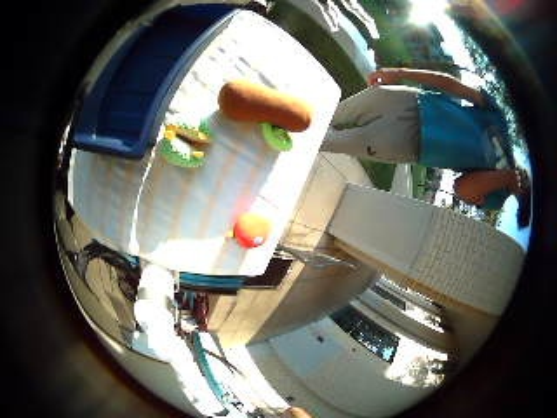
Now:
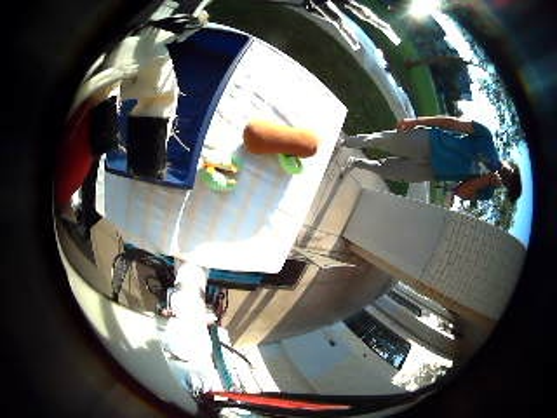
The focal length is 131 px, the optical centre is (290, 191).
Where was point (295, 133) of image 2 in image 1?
[284, 97]
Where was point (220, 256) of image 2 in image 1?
[188, 257]
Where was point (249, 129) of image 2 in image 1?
[226, 87]
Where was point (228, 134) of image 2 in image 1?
[202, 99]
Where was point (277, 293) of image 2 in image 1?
[261, 292]
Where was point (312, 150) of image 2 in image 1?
[305, 121]
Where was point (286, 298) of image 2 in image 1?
[271, 297]
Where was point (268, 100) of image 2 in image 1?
[255, 66]
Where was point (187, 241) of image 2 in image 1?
[145, 237]
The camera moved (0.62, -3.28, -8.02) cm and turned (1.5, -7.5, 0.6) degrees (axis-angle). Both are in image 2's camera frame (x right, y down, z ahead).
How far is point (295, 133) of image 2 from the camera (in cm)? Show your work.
In image 1: (284, 97)
Lens distortion: too large to triangulate
Estimated depth ~ 30.2 cm
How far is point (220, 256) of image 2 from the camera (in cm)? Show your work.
In image 1: (188, 257)
Lens distortion: too large to triangulate
Estimated depth ~ 34.3 cm
